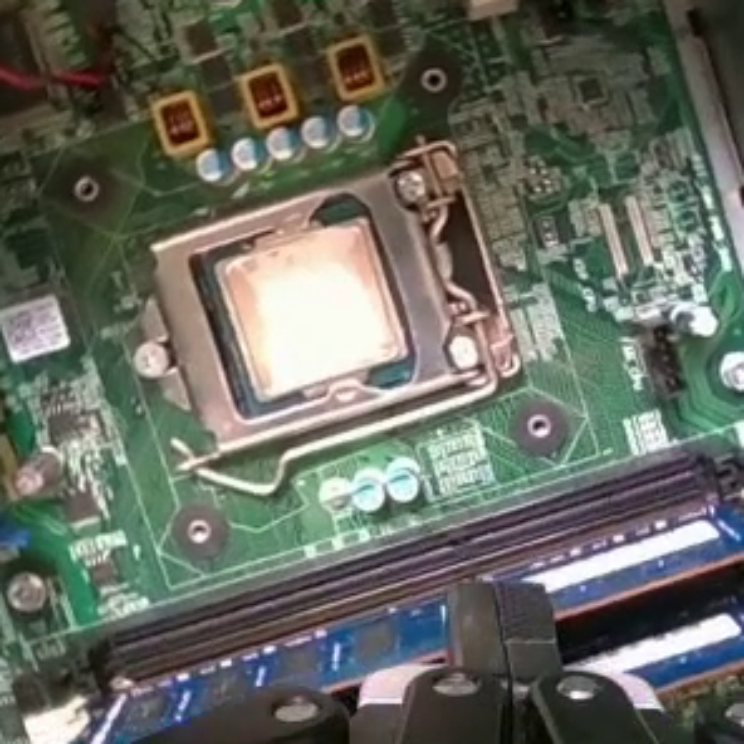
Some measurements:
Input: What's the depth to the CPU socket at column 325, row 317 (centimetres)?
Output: 20
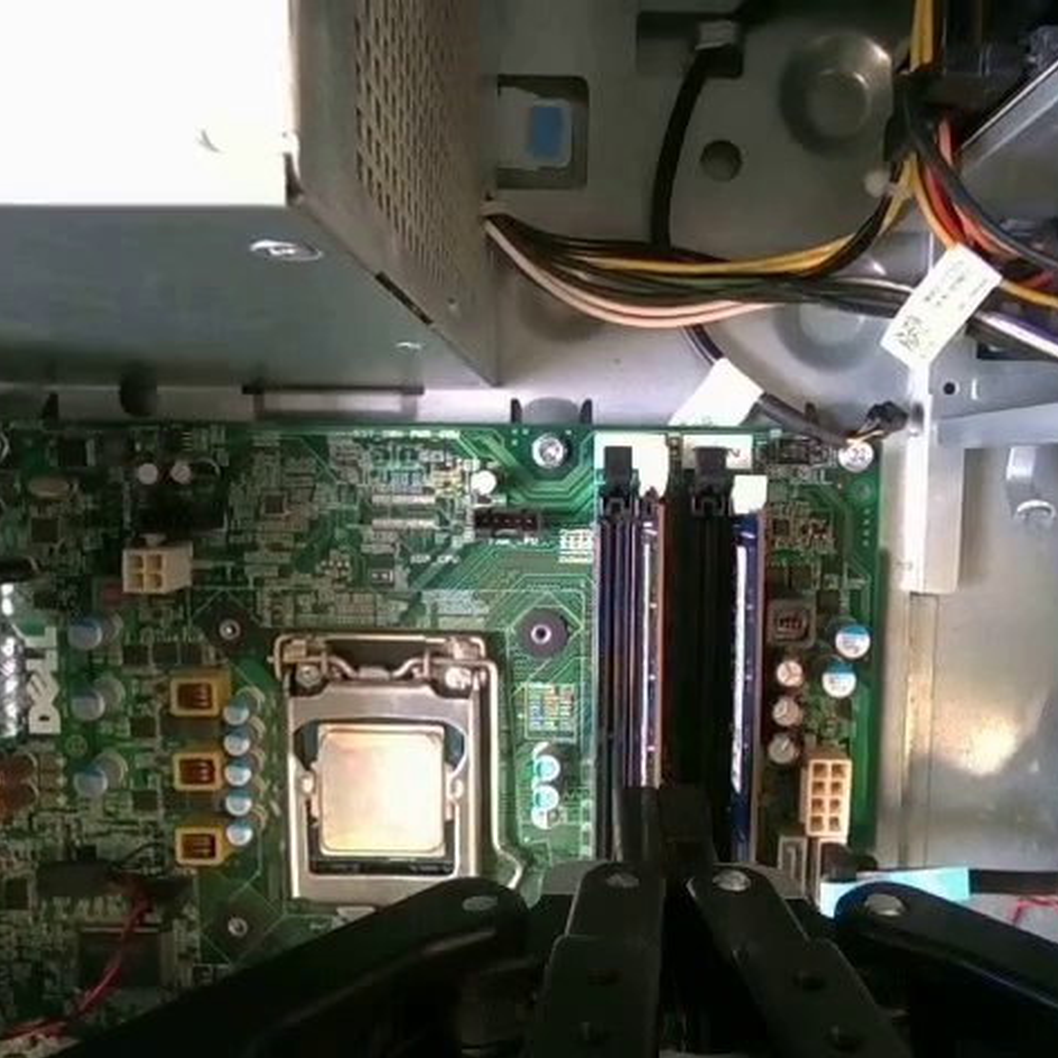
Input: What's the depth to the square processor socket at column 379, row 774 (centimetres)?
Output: 21
